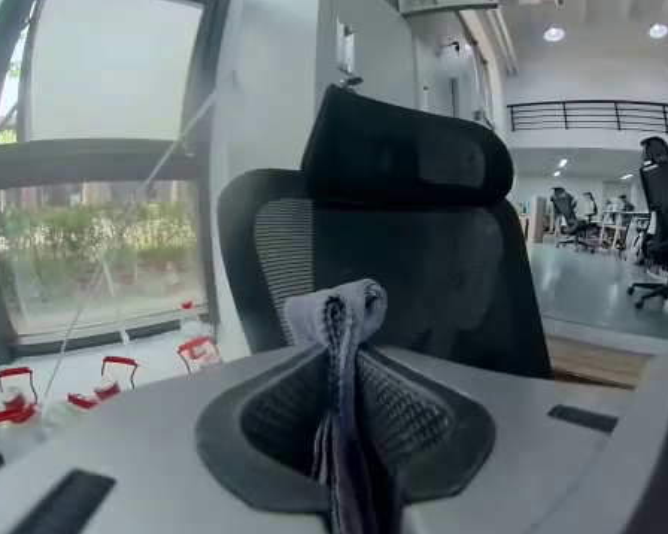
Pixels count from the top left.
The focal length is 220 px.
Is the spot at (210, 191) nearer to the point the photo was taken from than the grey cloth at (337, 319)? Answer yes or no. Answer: no
